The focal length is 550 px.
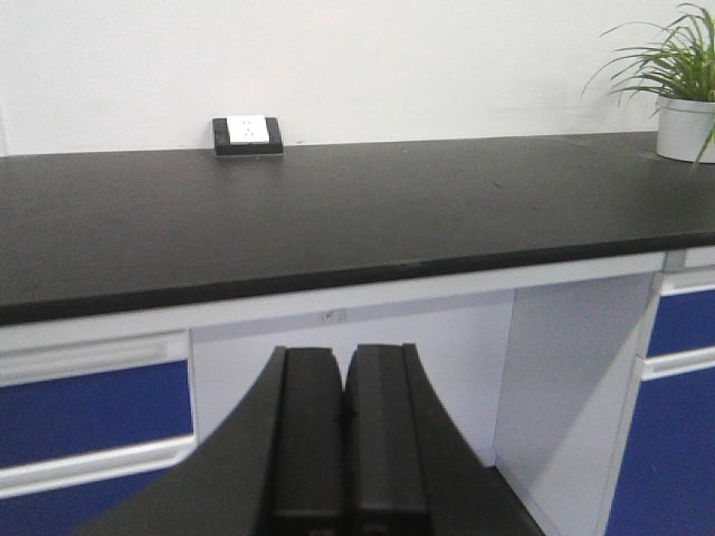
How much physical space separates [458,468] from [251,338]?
0.98 metres

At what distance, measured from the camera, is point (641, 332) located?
86.4 centimetres

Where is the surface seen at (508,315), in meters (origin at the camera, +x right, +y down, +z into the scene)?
(0.345, 0.161, 1.193)

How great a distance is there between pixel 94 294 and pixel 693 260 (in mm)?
804

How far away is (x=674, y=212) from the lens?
0.87m

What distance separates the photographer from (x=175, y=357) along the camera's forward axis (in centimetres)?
63.2

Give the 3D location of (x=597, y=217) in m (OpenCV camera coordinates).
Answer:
(0.374, -0.036, 0.836)

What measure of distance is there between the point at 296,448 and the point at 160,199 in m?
0.83

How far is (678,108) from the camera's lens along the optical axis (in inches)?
46.48

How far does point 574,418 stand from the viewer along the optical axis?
103.1cm

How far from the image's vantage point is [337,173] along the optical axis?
1.05 meters

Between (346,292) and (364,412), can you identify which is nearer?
(364,412)

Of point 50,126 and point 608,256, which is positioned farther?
point 50,126

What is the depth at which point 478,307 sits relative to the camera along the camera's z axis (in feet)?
3.82

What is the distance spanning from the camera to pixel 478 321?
117.7cm

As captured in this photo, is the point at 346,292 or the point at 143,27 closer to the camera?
the point at 346,292

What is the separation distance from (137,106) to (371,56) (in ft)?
1.74

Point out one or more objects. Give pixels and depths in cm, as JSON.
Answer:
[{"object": "potted plant", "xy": [684, 122], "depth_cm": 117.7}, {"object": "black-framed white outlet box", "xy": [248, 134], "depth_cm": 119.4}, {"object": "black benchtop", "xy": [391, 213], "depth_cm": 82.6}]
